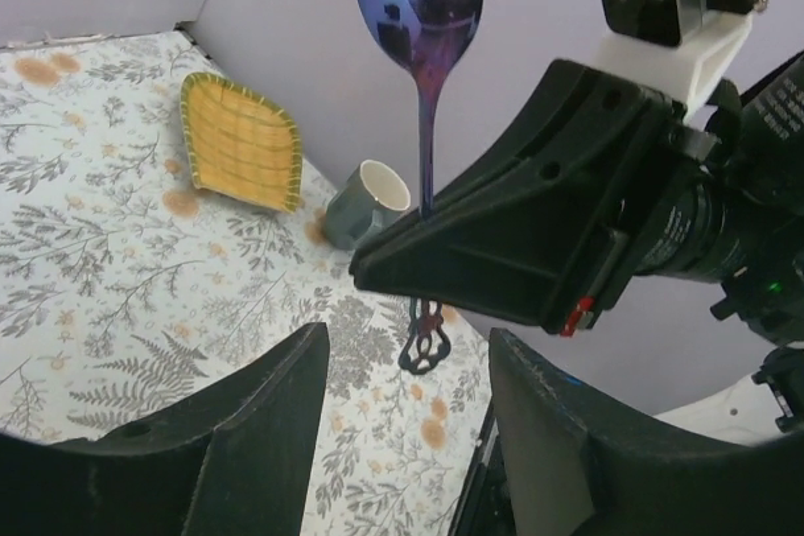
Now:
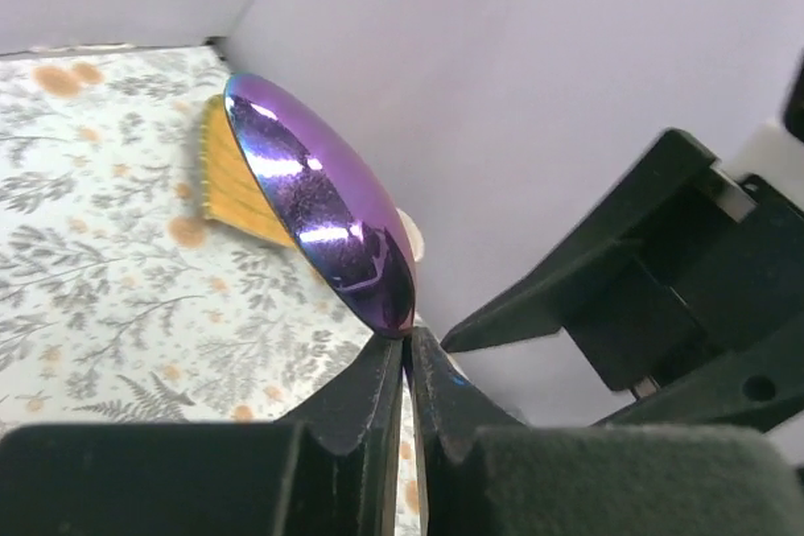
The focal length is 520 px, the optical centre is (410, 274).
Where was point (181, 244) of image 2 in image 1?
[176, 215]
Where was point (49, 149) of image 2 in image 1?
[37, 135]
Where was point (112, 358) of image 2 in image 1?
[124, 320]
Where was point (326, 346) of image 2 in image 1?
[328, 301]
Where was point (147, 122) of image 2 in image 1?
[128, 104]
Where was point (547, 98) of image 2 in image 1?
[512, 35]
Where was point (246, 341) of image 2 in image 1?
[250, 299]
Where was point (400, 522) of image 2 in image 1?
[420, 456]
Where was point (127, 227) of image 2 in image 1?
[122, 202]
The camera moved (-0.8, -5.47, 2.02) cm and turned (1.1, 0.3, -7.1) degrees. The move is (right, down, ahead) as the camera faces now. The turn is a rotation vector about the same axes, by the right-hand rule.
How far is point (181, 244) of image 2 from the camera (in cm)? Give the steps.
Match in image 1: (176, 215)
Lens distortion: small
Corrected for the turn = (176, 215) rotated by (-1.1, -0.3, 7.1) degrees = (182, 196)
Shift in y = 196 - 244 = -48 px
Pixels from centre = 196 - 274 = -78 px
Depth = (focal length · move down - pixels from centre · move ahead) / shift = (520 · (-5.47) - (-78) · 2.02) / (-48) = (-2844.4 - (-157.56)) / (-48) = -2686.84 / (-48) = 56.0 cm
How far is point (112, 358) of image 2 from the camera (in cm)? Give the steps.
Match in image 1: (124, 320)
Lens distortion: small
Corrected for the turn = (124, 320) rotated by (-1.1, -0.3, 7.1) degrees = (116, 294)
Shift in y = 294 - 358 = -64 px
Pixels from centre = 294 - 274 = 20 px
Depth = (focal length · move down - pixels from centre · move ahead) / shift = (520 · (-5.47) - 20 · 2.02) / (-64) = (-2844.4 - 40.4) / (-64) = -2884.8 / (-64) = 45.1 cm
